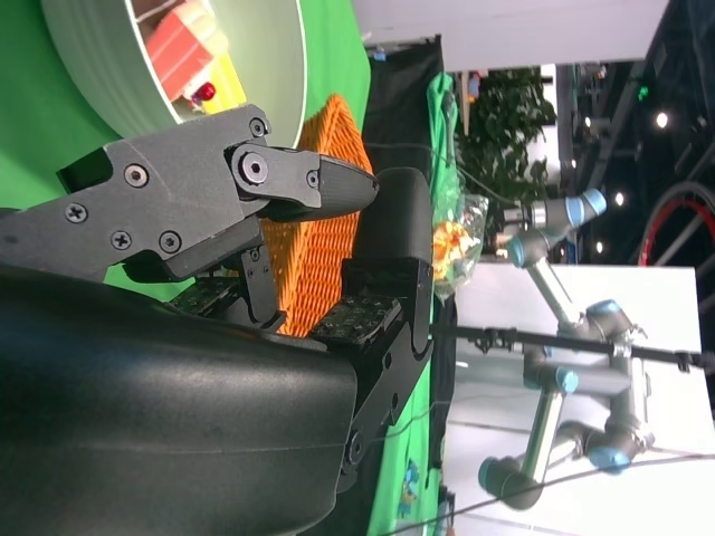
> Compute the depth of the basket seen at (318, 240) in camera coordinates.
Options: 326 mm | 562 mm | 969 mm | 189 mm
562 mm
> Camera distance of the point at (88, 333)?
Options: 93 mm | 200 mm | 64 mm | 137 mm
64 mm
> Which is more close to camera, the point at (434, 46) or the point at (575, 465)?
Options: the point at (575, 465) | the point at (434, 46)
the point at (434, 46)
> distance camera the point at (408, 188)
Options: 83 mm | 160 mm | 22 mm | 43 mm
160 mm
